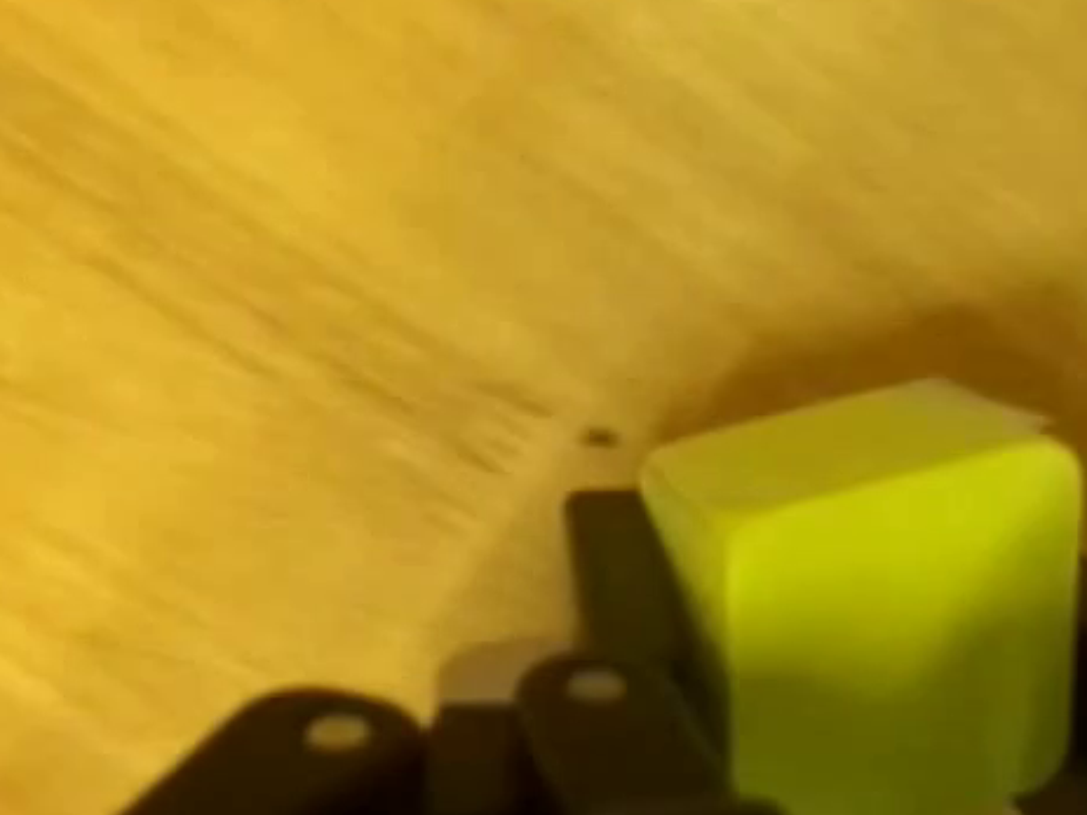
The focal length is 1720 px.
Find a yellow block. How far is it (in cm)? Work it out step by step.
Pixel: (862, 515)
Endpoints: (708, 657), (1077, 564)
Size in pixels = √((1077 − 708)² + (657 − 564)²) = 381 px
Real size ≈ 3.3 cm
Depth = focal length × real size / size in pixels = 1720 × 3.3 / 381 = 14.9 cm
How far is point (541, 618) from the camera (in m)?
0.22
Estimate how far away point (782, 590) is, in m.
0.14
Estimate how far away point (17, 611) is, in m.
0.23
